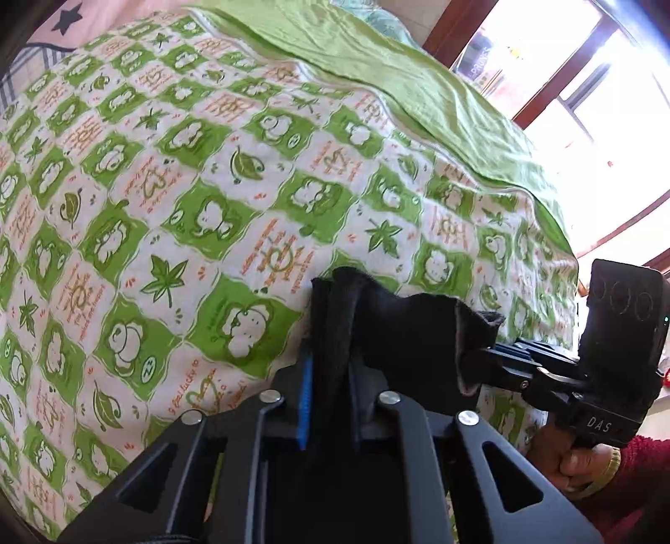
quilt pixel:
column 188, row 188
